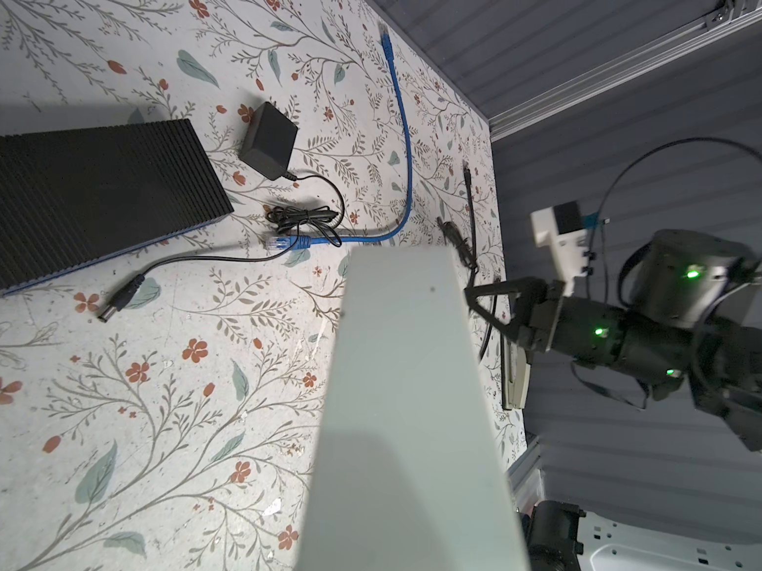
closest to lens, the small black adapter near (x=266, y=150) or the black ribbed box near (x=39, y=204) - The black ribbed box
